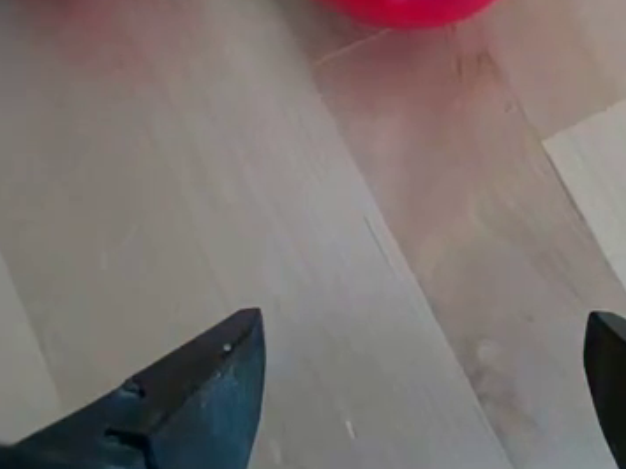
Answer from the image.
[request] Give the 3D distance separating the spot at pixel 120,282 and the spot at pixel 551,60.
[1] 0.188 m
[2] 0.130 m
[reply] [2] 0.130 m
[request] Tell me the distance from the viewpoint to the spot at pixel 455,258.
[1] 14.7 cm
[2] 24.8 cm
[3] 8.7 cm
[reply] [1] 14.7 cm
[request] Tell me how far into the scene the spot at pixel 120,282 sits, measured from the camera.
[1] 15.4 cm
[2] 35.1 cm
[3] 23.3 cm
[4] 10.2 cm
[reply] [1] 15.4 cm
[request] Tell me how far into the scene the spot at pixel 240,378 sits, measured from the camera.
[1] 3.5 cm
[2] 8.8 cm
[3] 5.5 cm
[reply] [2] 8.8 cm
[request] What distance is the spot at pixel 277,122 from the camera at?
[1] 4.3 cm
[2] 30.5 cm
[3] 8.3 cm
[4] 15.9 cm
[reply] [4] 15.9 cm
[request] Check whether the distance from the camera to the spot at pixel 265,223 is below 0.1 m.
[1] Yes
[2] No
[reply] [2] No
